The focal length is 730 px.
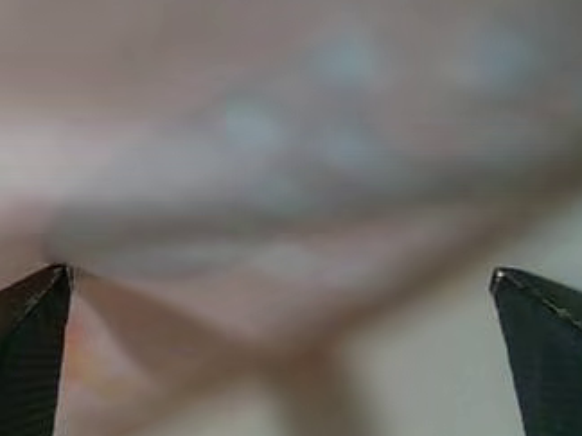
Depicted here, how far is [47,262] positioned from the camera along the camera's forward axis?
9.6 cm

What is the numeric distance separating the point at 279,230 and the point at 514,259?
35mm

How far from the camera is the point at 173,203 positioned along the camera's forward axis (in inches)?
3.51

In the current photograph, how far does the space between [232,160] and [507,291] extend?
0.044 metres

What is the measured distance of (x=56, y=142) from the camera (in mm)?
86

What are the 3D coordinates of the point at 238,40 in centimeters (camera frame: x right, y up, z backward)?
(-0.6, 1.9, -7.8)

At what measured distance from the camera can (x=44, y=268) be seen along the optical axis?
0.094 m

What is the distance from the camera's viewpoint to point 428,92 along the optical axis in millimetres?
81

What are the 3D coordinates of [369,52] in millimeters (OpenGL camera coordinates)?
(8, 18, -79)

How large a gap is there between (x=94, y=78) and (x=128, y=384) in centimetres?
5.9

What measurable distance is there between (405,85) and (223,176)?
2.3 centimetres

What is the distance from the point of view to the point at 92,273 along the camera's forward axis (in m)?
0.100

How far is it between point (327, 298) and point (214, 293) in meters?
0.017

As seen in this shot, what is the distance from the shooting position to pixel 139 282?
0.102 meters

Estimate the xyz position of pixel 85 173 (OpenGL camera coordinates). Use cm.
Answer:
(-2.5, 0.6, -8.7)

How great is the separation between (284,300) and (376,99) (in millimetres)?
37

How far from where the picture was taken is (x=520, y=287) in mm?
100

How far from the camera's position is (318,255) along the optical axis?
10.0 centimetres
